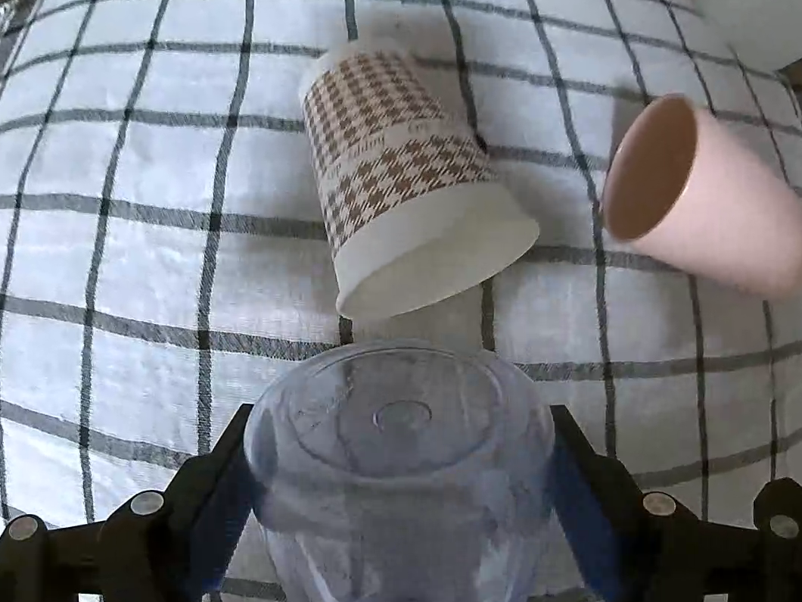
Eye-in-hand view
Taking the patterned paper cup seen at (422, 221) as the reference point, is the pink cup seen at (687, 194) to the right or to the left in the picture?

right

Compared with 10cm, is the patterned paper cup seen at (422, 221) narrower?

yes

